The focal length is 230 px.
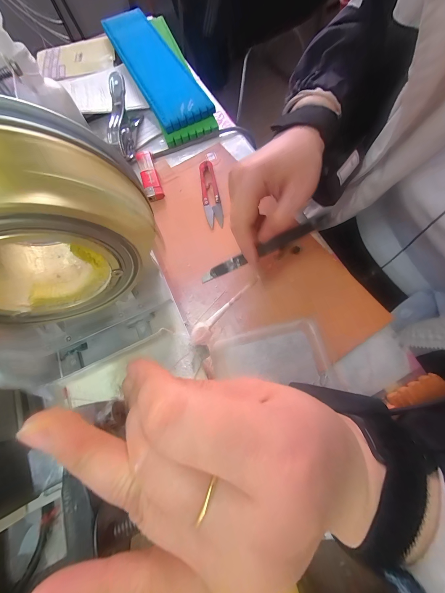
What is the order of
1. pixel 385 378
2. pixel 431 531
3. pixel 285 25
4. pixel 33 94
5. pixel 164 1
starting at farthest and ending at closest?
pixel 164 1 → pixel 285 25 → pixel 33 94 → pixel 385 378 → pixel 431 531

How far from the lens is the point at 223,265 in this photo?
23.6 cm

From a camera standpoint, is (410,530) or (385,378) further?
(385,378)

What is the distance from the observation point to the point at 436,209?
0.215m

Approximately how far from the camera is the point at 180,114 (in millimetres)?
333

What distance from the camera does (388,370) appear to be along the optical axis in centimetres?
22.5

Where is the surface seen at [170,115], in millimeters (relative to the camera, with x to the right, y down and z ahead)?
(-75, -263, 335)

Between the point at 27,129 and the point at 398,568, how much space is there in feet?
0.810

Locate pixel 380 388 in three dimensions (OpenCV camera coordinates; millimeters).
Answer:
(147, 86, 221)

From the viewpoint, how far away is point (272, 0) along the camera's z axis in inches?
33.01

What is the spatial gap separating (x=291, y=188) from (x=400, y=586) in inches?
9.53

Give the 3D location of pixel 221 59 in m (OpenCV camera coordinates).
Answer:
(-0.007, -1.251, 1.213)

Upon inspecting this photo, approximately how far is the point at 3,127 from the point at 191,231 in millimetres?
222

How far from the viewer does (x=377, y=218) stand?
31.1 centimetres

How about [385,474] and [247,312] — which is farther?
[247,312]

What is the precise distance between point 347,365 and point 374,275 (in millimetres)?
143

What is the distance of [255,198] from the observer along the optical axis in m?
0.201

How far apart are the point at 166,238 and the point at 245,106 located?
4.619ft

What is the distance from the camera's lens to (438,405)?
17.7 cm

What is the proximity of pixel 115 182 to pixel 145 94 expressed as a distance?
37.9 cm

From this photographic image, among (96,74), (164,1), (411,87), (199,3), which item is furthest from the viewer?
(164,1)

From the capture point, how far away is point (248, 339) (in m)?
0.241

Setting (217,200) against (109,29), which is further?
(109,29)
